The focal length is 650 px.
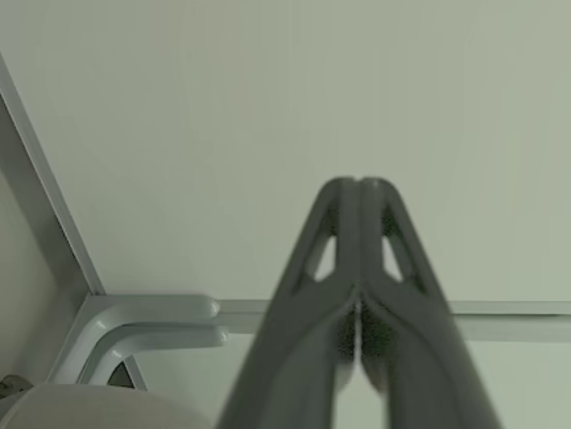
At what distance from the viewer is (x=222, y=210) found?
805 mm

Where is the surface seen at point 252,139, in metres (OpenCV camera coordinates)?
(-0.036, -0.087, 0.740)

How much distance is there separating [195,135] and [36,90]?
0.599ft

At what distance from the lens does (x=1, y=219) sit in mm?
858

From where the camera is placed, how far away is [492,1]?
607 mm

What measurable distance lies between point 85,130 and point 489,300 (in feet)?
1.788

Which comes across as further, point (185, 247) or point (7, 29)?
point (185, 247)

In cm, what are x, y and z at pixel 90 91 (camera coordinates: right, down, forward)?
(-21.4, -13.7, 72.8)

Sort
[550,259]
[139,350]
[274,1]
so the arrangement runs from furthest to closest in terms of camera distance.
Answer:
[139,350] > [550,259] > [274,1]

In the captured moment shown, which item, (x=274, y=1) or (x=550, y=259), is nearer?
(x=274, y=1)

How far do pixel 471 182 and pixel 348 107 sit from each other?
17.0 cm

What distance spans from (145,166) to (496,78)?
41.4 centimetres

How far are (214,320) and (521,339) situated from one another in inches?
16.36

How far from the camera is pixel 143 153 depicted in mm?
769

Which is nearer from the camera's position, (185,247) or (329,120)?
(329,120)

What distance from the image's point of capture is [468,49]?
641 mm

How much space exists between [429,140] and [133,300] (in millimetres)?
470

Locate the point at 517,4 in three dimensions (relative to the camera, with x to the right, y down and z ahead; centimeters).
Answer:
(22.5, -20.4, 60.3)

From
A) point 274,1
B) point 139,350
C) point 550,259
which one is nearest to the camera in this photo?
point 274,1

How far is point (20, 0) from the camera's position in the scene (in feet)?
2.213

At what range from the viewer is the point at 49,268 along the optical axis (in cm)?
95.2

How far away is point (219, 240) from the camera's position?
83.5cm

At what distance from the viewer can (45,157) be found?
789 mm
